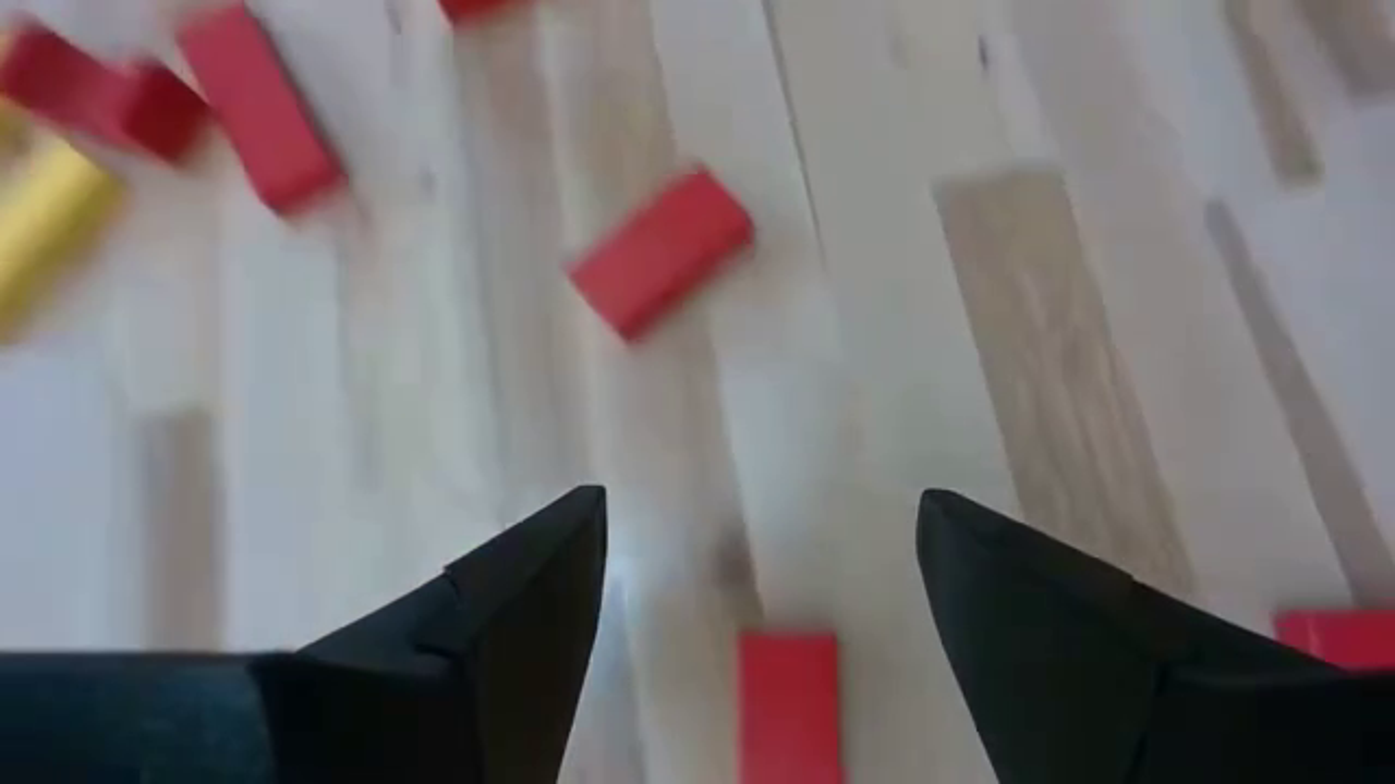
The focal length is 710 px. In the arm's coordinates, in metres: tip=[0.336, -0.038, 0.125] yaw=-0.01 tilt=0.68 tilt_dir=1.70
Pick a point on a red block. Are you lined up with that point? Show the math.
Red block: pixel (785, 702)
Where the gripper would land, going straight down: (779, 579)
Offset right in the picture ≈ 0.000 m
Offset up in the picture ≈ -0.035 m
Picture right, in the arm's axes = (cos(yaw), sin(yaw)) = (cos(-0.01), sin(-0.01)) = (1.000, -0.010)
Picture up, in the arm's axes = (-sin(yaw), cos(yaw)) = (0.010, 1.000)
Move = offset right × picture right + offset up × picture up = 0.000 × (1.000, -0.010) + (-0.035) × (0.010, 1.000) = (0.000, -0.035) m
New position = tip + move = (0.336, -0.038) + (0.000, -0.035) = (0.336, -0.073) m
Distance to move = √(0.000² + (-0.035)²) = 0.035 m
Lined up (within 0.02 m)? 0.035 ≥ 0.02, so no
